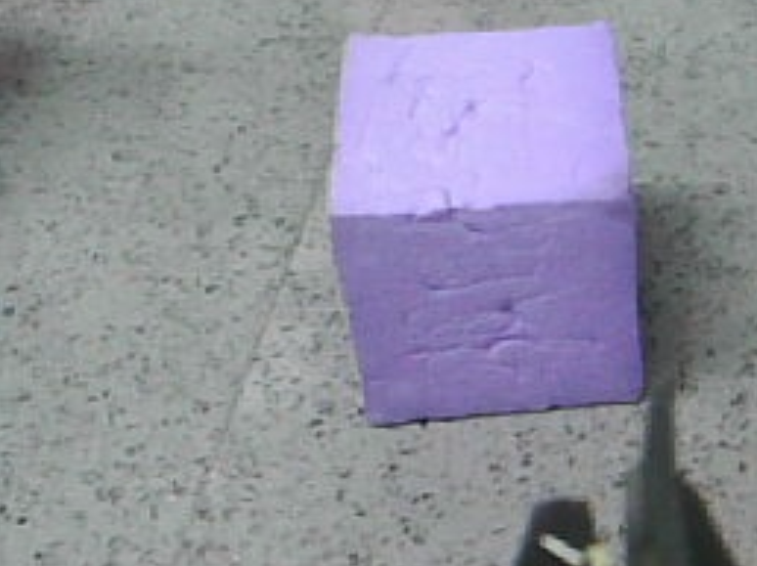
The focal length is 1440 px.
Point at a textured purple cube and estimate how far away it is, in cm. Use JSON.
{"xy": [482, 206], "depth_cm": 27.0}
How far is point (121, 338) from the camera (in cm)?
33.0
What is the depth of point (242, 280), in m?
0.343
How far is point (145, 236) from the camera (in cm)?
35.7
